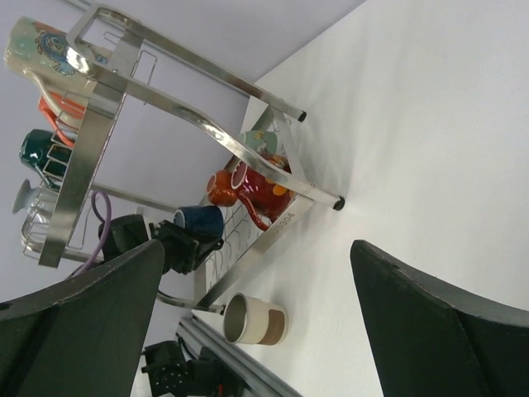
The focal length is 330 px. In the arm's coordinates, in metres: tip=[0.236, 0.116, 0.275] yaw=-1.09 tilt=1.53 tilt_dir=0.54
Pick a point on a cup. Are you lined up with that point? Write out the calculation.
Cup: at (254, 322)
Spot straight below the gripper: (519, 331)
Error right in the image ~ -0.309 m
Error up in the image ~ 0.069 m
Image right, in the arm's axes = (cos(yaw), sin(yaw)) = (cos(-1.09), sin(-1.09)) = (0.462, -0.887)
Image up, in the arm's axes = (-sin(yaw), cos(yaw)) = (0.887, 0.462)
Move = error right * image right + error up * image up = -0.309 * (0.462, -0.887) + 0.069 * (0.887, 0.462) = (-0.082, 0.306) m
Target = tip + move = (0.236, 0.116) + (-0.082, 0.306) = (0.154, 0.422) m
Length of the move = sqrt((-0.082)**2 + 0.306**2) = 0.317 m
Lined up (within 0.02 m)? 0.317 >= 0.02, so no
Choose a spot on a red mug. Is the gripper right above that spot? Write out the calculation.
Red mug: at (263, 198)
Spot straight below the gripper: (519, 331)
Error right in the image ~ -0.240 m
Error up in the image ~ 0.245 m
Image right, in the arm's axes = (cos(yaw), sin(yaw)) = (cos(-1.09), sin(-1.09)) = (0.462, -0.887)
Image up, in the arm's axes = (-sin(yaw), cos(yaw)) = (0.887, 0.462)
Move = error right * image right + error up * image up = -0.240 * (0.462, -0.887) + 0.245 * (0.887, 0.462) = (0.106, 0.326) m
Target = tip + move = (0.236, 0.116) + (0.106, 0.326) = (0.342, 0.442) m
Length of the move = sqrt(0.106**2 + 0.326**2) = 0.343 m
Lined up (within 0.02 m)? 0.343 >= 0.02, so no
